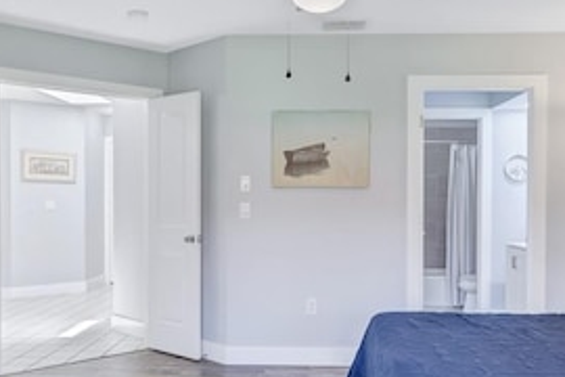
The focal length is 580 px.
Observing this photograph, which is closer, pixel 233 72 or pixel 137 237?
pixel 233 72

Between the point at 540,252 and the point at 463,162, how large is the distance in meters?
2.38

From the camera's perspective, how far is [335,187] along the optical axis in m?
4.49

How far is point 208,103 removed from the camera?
4673 mm

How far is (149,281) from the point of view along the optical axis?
190 inches

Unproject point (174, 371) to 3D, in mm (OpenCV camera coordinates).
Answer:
(-802, 1369, 4232)

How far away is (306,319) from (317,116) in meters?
1.59

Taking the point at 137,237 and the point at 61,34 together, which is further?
the point at 137,237

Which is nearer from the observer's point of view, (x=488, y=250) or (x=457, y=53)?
(x=457, y=53)

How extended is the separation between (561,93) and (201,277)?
3125mm

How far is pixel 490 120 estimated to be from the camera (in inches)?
248

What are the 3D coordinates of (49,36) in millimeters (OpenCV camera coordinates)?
(-1769, -1143, 4415)

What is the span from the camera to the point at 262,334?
4.46 metres

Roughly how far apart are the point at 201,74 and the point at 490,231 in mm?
3560

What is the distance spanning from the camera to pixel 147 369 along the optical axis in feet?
14.0

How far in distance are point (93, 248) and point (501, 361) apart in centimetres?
682

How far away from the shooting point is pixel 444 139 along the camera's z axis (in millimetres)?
6708

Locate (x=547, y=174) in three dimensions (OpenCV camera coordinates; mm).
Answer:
(2004, -96, 4363)

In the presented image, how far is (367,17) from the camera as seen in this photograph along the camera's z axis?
159 inches

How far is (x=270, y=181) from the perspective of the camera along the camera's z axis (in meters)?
4.52

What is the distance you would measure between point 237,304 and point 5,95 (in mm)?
4602
